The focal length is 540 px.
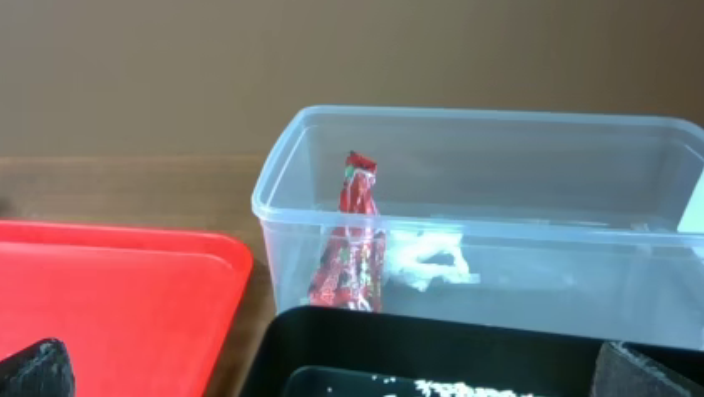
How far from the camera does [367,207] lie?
1.304 ft

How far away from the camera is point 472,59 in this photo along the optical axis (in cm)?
58.1

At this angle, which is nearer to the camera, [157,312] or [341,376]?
[341,376]

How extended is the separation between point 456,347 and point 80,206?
38.9cm

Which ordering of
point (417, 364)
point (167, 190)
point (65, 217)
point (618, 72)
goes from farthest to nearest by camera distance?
point (618, 72) > point (167, 190) > point (65, 217) > point (417, 364)

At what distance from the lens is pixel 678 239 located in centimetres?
28.4

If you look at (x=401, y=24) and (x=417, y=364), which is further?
(x=401, y=24)

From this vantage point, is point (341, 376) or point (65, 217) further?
point (65, 217)

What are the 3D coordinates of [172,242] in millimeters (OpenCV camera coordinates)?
(-148, 36, 443)

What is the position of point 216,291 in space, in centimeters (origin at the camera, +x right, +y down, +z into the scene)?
(-10.1, 6.9, 40.3)

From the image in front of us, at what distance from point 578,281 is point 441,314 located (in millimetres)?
78

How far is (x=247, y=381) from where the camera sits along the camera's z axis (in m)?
0.281

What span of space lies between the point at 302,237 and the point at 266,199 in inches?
1.59

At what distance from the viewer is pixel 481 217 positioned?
1.590 ft

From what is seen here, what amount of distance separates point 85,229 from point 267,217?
8.98 inches

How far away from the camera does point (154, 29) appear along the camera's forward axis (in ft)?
1.829

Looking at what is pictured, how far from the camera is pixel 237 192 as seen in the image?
1.776 feet

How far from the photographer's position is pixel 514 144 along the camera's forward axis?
1.456ft

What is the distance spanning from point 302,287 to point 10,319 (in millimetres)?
217

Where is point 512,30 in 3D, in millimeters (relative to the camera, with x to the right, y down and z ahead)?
(169, -177, 567)

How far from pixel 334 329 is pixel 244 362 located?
0.065m

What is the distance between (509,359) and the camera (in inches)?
12.51

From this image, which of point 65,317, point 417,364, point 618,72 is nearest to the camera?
point 417,364
